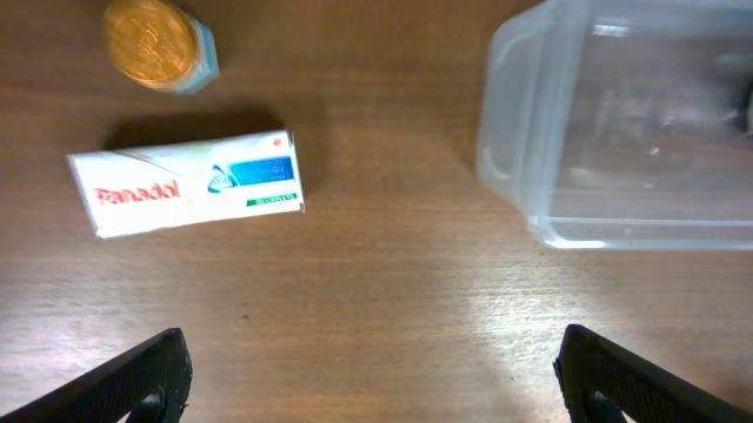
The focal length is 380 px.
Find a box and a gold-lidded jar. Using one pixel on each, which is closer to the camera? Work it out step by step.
Box: pixel (188, 186), depth ~ 22.0 cm
Gold-lidded jar: pixel (159, 44), depth ~ 17.7 cm
Comparison: 17.7 < 22.0
Answer: gold-lidded jar
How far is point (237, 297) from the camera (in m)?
0.28
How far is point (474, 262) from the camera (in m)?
0.30
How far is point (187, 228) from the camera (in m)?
0.26
